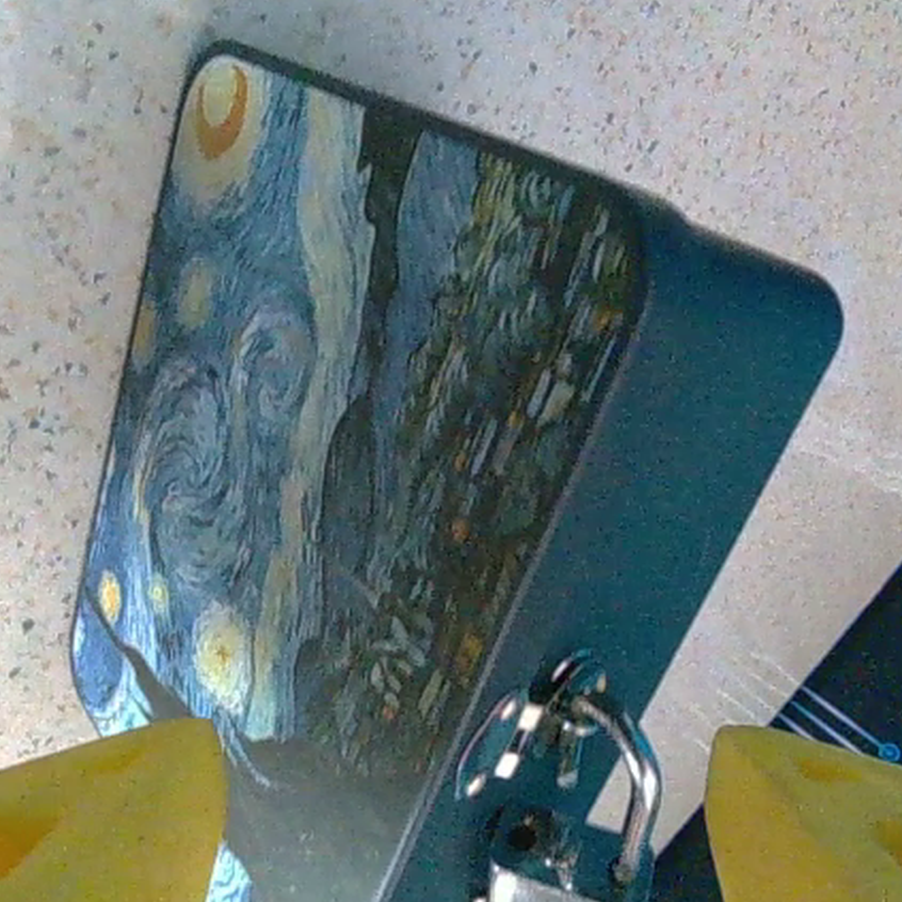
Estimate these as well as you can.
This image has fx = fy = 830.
lateral offset of the padlock at (568, 883) from the gripper fingers?
1.9 centimeters to the right
What is the projected distance from the fingertips to the padlock at (568, 883) along the approach direction?
about 3.2 centimeters
In the tool frame, what's the up-or-down component of the offset to the padlock at (568, 883) from the tool axis?
6.4 centimeters down
